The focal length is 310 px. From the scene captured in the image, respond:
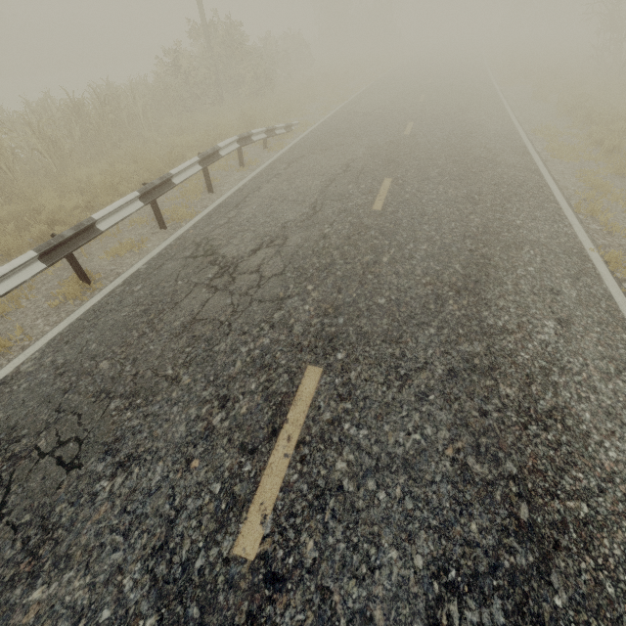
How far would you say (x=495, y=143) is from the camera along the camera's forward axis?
9.47m

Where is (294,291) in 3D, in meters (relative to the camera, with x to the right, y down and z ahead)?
(-0.26, -0.30, 4.48)

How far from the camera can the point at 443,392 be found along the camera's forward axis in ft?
10.5

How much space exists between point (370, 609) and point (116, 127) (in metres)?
15.2

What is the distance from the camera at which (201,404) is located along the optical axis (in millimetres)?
3197

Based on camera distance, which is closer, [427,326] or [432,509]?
[432,509]

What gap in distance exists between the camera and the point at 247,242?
5652 millimetres

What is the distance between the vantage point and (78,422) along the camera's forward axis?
315 cm

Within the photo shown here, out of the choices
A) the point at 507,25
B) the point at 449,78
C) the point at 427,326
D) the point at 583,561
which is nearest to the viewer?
the point at 583,561

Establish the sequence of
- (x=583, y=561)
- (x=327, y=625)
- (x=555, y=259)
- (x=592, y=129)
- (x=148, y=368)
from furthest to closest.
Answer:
1. (x=592, y=129)
2. (x=555, y=259)
3. (x=148, y=368)
4. (x=583, y=561)
5. (x=327, y=625)

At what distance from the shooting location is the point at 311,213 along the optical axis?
249 inches

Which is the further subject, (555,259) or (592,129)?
(592,129)

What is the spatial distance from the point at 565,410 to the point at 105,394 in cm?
471

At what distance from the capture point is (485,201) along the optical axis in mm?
6469

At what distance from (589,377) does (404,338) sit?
192cm

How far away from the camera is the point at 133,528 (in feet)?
7.93

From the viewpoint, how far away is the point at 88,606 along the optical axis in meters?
2.10

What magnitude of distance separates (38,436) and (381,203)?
6384 millimetres

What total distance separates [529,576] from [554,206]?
6.69 meters

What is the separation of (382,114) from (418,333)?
1226cm

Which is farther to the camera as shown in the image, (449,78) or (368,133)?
(449,78)

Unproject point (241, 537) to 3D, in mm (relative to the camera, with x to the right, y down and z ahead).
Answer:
(-537, 1675, 2336)

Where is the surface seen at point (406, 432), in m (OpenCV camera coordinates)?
(0.86, 1.11, 2.89)
